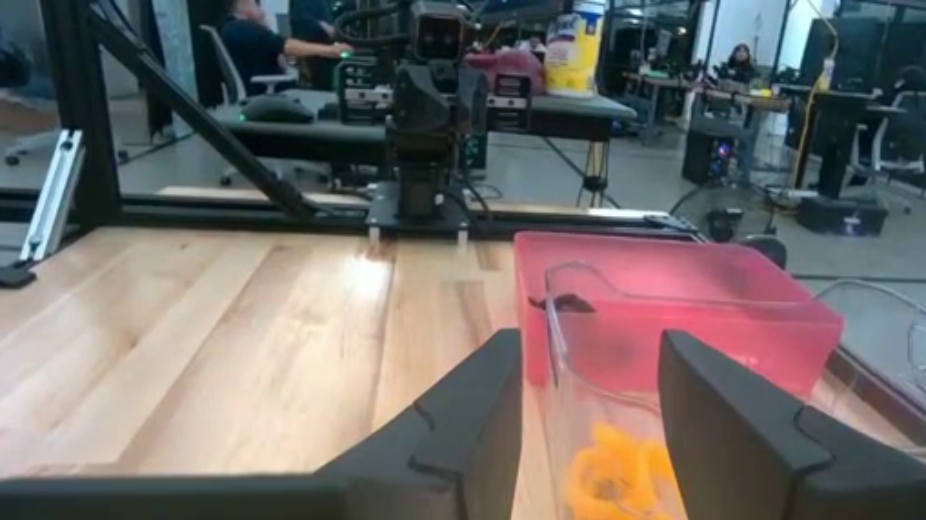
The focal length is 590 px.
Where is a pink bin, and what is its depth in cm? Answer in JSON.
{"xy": [632, 288], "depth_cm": 61.6}
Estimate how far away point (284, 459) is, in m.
0.351
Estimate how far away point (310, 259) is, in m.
0.636
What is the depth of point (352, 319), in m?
0.521
